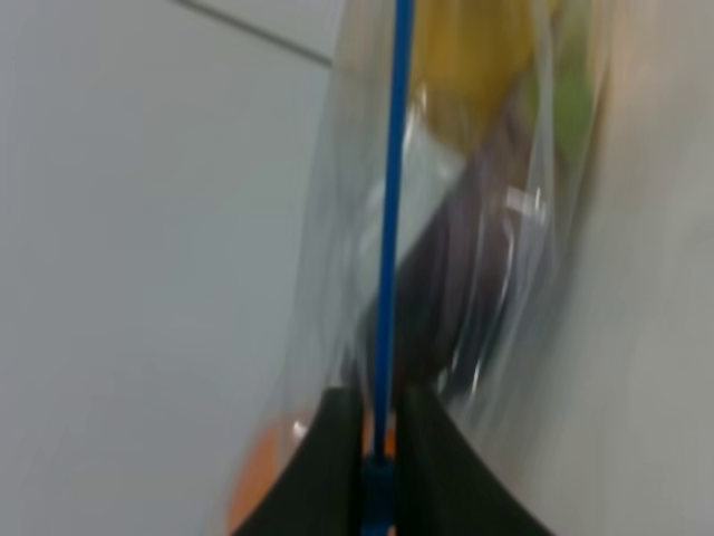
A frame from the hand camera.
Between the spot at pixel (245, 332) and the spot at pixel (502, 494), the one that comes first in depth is the spot at pixel (502, 494).
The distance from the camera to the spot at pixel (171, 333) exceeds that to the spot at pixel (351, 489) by 323 millimeters.
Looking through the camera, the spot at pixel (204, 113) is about 429 millimeters away.
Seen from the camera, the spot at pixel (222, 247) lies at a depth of 431 millimeters.
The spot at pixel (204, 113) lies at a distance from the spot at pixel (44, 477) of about 240 millimeters.
